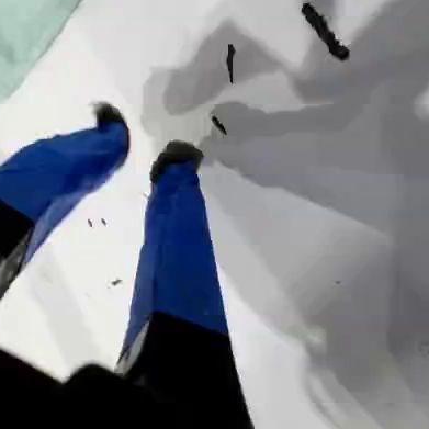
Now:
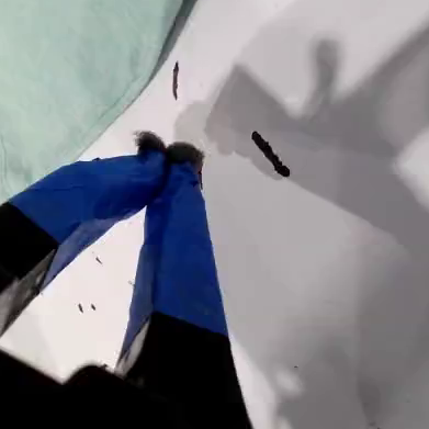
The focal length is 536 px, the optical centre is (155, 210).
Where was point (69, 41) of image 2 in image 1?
out of view
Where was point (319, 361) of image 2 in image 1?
[368, 277]
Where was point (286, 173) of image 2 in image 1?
[344, 55]
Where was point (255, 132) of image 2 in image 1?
[306, 5]
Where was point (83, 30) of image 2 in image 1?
out of view
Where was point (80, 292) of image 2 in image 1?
[90, 206]
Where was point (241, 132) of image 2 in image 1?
[287, 5]
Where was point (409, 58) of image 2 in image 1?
out of view
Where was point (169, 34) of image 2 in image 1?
out of view
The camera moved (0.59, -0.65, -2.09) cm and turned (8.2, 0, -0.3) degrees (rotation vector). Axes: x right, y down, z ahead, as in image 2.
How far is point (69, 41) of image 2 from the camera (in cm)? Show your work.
In image 1: out of view, so can't triangulate
Depth ≈ 18.8 cm
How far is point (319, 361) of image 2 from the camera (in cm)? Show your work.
In image 1: (368, 277)
Lens distortion: small
Without the rotation = (368, 277) rotated by (-8.2, 0, 0.3) degrees = (374, 358)
Disparity in x = 374 − 319 = 55 px
Pixels from centre = 374 − 155 = 219 px
Depth = (focal length × move right − pixels from centre × move ahead) / disparity = (536 × 0.59 − 219 × (-2.09)) / 55 = (316.24 − (-457.71)) / 55 = 773.95 / 55 = 14.1 cm
